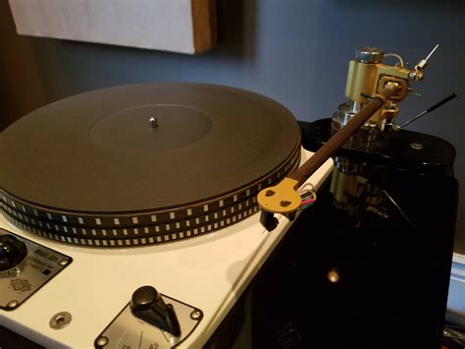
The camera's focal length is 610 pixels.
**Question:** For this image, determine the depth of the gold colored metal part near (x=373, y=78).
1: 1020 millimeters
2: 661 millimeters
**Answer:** 2

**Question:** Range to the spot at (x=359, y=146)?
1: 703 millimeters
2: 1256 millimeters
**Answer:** 1

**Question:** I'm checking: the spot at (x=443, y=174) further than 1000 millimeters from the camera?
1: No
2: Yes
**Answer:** 1

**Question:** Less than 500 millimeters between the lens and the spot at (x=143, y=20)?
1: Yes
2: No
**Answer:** 2

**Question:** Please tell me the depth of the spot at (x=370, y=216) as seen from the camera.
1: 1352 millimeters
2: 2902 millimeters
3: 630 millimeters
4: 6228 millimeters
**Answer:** 3

